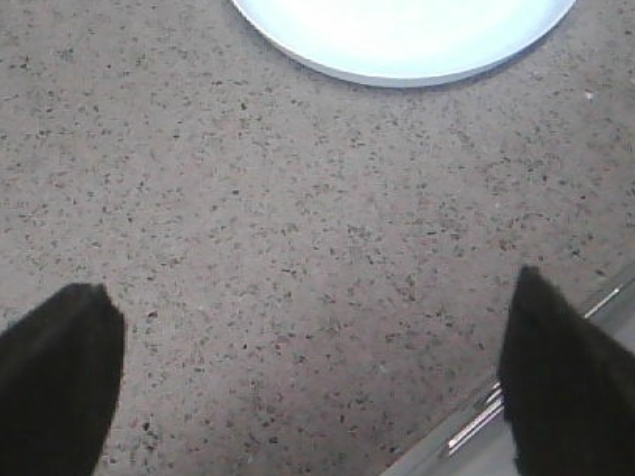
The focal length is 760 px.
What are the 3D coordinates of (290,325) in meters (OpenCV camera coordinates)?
(-0.010, 0.034, 0.303)

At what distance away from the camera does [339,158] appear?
1.088 feet

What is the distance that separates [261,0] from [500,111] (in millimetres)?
124

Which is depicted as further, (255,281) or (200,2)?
(200,2)

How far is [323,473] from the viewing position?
0.28 meters

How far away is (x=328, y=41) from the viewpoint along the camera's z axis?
351 mm

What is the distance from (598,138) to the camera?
33.3cm

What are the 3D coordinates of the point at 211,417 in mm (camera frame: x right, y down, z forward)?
(-39, 65, 289)

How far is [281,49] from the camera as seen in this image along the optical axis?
33.7 centimetres

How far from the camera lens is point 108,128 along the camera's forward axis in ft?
1.12

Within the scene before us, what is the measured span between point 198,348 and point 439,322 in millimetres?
93

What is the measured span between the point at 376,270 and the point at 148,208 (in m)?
0.10

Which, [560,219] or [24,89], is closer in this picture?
[560,219]

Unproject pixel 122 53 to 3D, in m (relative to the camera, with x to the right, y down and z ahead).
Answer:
(-0.093, -0.088, 0.358)

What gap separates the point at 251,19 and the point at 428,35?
83mm

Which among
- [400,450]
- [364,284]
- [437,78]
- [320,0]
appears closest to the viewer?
[400,450]

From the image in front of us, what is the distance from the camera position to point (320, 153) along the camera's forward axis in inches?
13.11

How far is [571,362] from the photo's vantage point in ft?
0.32

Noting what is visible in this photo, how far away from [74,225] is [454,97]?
0.577 ft

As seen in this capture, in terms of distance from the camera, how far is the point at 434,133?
1.101 feet

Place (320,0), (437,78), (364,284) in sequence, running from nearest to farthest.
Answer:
(364,284) → (437,78) → (320,0)

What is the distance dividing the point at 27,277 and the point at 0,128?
0.248 feet

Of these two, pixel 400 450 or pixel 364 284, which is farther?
pixel 364 284
